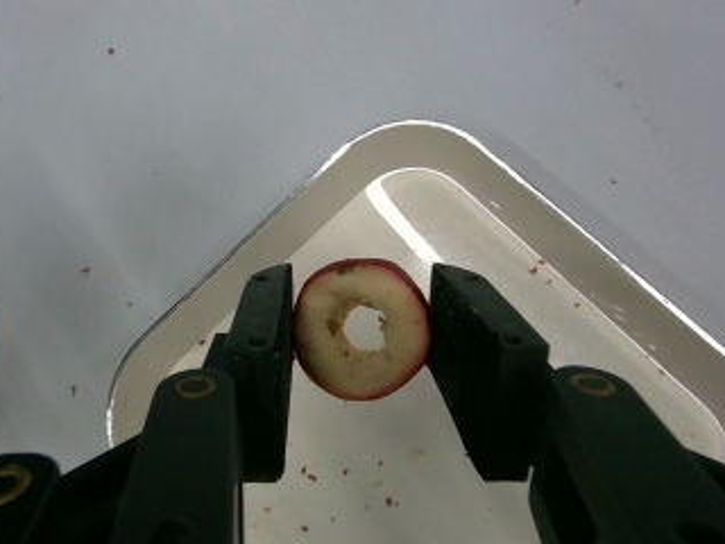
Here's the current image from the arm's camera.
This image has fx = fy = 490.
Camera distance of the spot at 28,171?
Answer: The camera's distance to the spot at 28,171 comes out to 20.7 centimeters.
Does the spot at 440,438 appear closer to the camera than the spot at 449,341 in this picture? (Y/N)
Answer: N
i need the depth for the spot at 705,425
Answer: The range from the camera to the spot at 705,425 is 13.8 centimeters.
